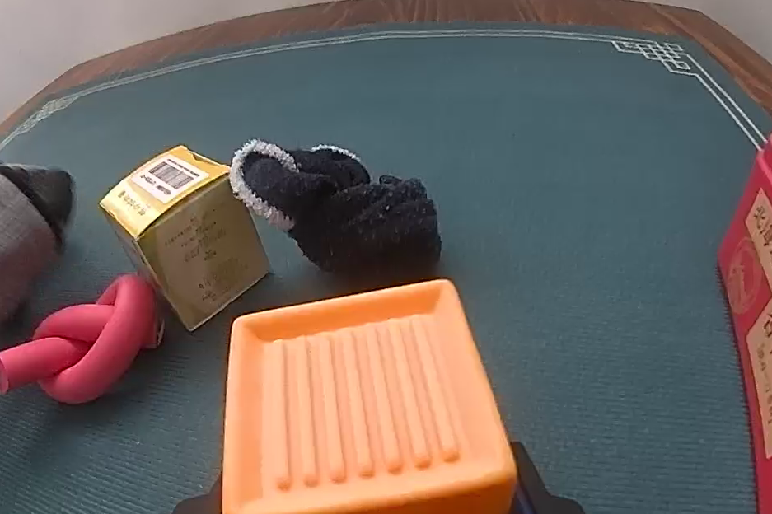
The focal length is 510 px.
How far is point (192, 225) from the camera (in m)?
0.171
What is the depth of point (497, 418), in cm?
9.3
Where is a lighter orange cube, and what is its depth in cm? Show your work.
Pixel: (367, 450)
Opposite edges: (223, 463), (498, 413)
Apparent size = sqrt((498 - 223)^2 + (463 - 413)^2) = 280 px
Physical size: about 5.3 cm
Distance from the camera = focal length * physical size / apparent size = 510 * 5.3 / 280 = 9.7 cm
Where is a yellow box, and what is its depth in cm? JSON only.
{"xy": [192, 239], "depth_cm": 17.3}
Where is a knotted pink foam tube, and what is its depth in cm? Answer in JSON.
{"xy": [82, 346], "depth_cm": 17.6}
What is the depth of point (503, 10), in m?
0.465
